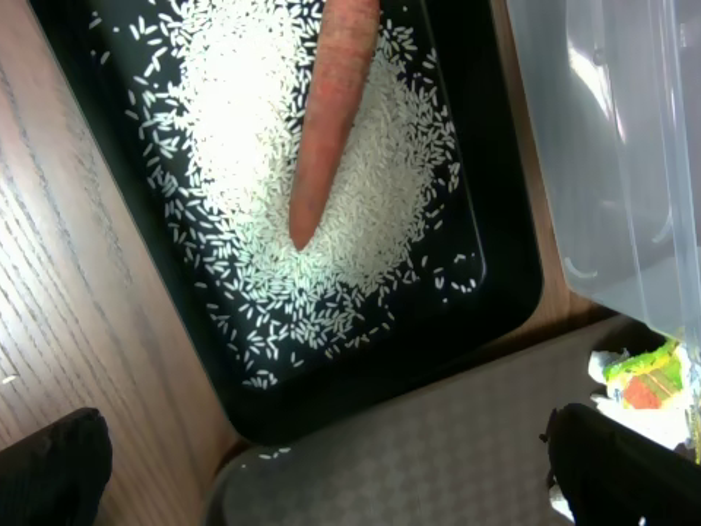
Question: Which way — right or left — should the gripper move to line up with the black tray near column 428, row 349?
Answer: right

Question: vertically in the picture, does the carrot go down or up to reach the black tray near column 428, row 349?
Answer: down

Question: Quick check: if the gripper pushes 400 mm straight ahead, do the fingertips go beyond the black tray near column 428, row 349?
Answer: Yes

